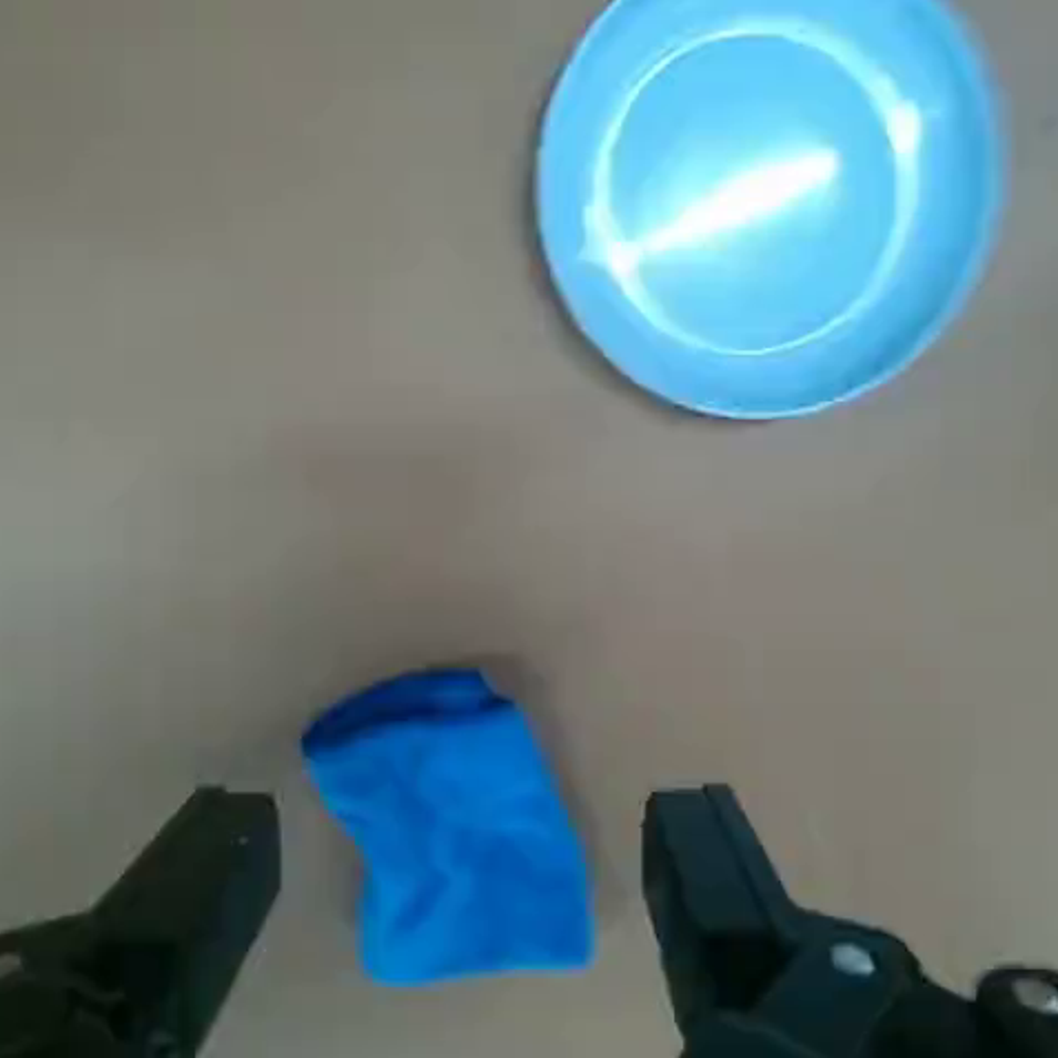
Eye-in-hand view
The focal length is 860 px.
**Looking at the gripper camera image, is the blue cloth at (422, 759) narrower than 6 inches? Return JSON.**
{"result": true}

**In the frame, is the plate at (768, 176) to the right or to the left of the blue cloth at (422, 759)? Return JSON.**
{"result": "right"}

**To drag the plate at (768, 176) across to the blue cloth at (422, 759), does it go up or down in the image? Return JSON.**
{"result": "down"}

